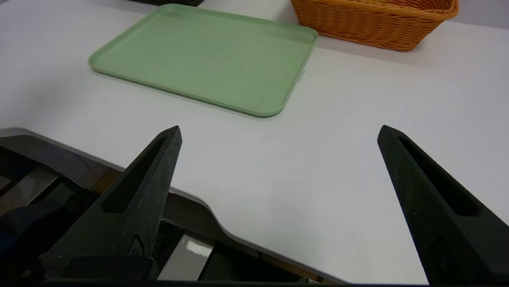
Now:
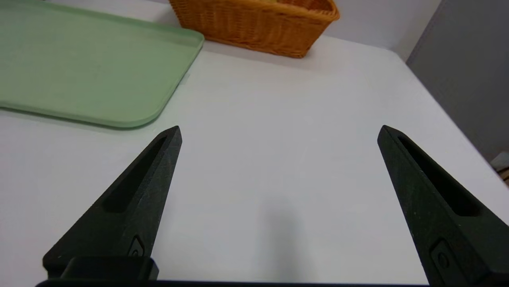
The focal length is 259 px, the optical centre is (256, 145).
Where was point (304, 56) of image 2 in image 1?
[412, 49]
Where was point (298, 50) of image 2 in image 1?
[406, 45]
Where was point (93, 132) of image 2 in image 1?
[242, 118]
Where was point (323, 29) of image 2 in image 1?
[434, 27]
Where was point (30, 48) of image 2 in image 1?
[198, 51]
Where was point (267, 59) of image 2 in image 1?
[373, 54]
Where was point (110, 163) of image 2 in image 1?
[254, 140]
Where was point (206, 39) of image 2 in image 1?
[319, 35]
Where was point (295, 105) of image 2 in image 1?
[393, 102]
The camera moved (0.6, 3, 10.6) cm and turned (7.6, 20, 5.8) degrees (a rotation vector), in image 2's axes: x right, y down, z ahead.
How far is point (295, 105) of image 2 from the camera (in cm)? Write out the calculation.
In image 1: (393, 102)
Lens distortion: small
With the camera's turn undone = (393, 102) rotated by (-7.6, -20, -5.8) degrees = (288, 132)
Disparity in y = 132 - 105 = 27 px
Pixels from centre = 132 - 145 = -13 px
Depth = (focal length * move down - pixels from centre * move ahead) / disparity = (259 * 3 - (-13) * 10.6) / 27 = (777 - (-137.8)) / 27 = 914.8 / 27 = 33.9 cm
